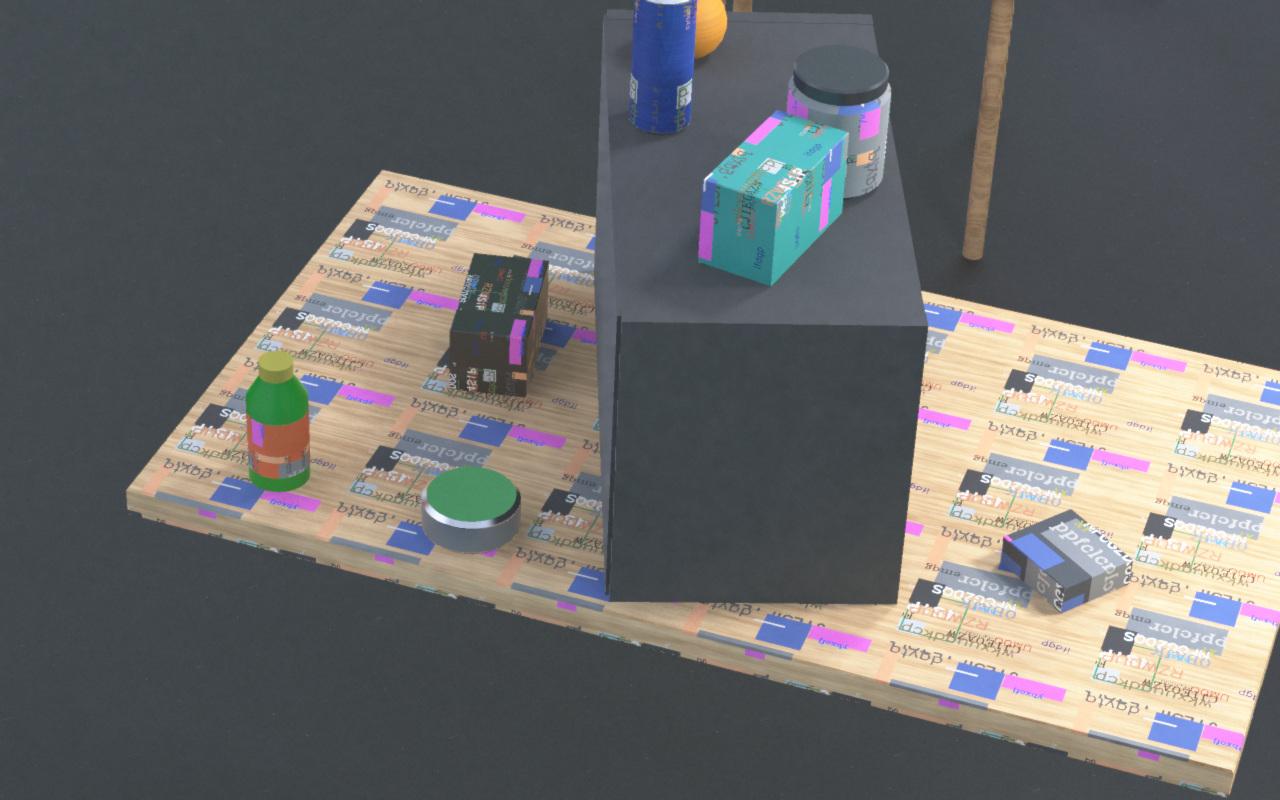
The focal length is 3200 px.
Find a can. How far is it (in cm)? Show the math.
Pixel: (471, 510)
Opposite edges: (421, 510), (520, 510)
Apparent size = 520 - 421 = 99 px
True size: about 8.4 cm
Distance from the camera = focal length * true size / apparent size = 3200 * 8.4 / 99 = 271.5 cm
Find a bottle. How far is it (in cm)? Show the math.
Pixel: (278, 426)
Opposite edges: (246, 422), (308, 420)
Apparent size = sqrt((308 - 246)^2 + (422 - 420)^2) = 62 px
True size: about 5.3 cm
Distance from the camera = focal length * true size / apparent size = 3200 * 5.3 / 62 = 273.5 cm
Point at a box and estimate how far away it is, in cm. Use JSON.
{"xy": [499, 325], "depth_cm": 288.2}
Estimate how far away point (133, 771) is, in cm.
352.8
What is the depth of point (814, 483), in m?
2.610
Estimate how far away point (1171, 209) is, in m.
4.549
